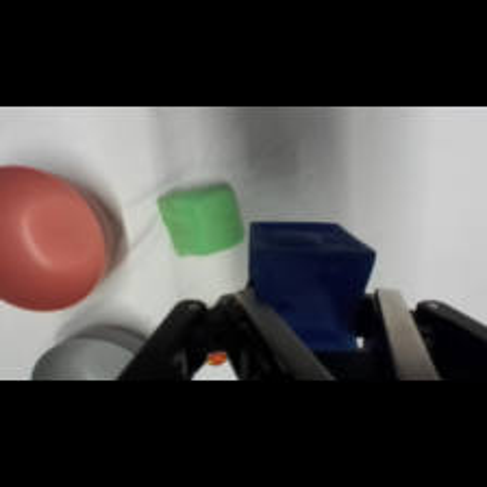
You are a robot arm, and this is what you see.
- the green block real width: 91 mm
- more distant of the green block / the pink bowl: The pink bowl
